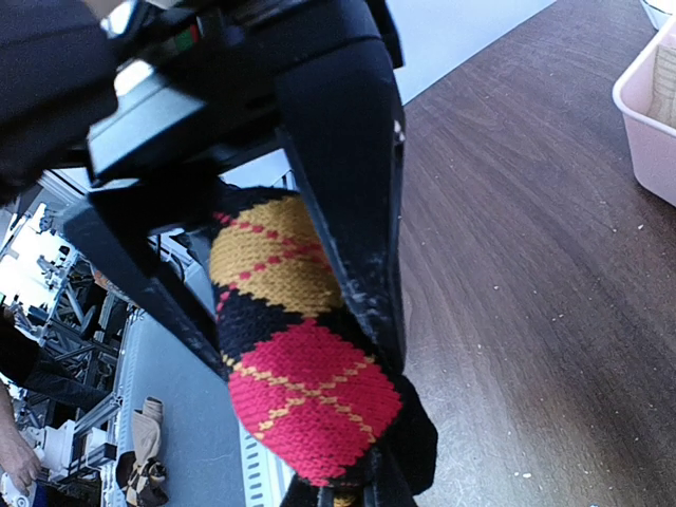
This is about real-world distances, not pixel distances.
**Question:** How much distance lies between the point at (x=209, y=443) and the point at (x=587, y=370), point to point?
**Answer:** 39.0 cm

**Question:** Which is closer to the camera if you compare the point at (x=438, y=168) and the point at (x=587, y=370)?
**Answer:** the point at (x=587, y=370)

**Question:** what depth is the point at (x=598, y=343) at
**Answer:** 18.9 cm

**Question:** i need the depth for the point at (x=58, y=249)
**Answer:** 300.2 cm

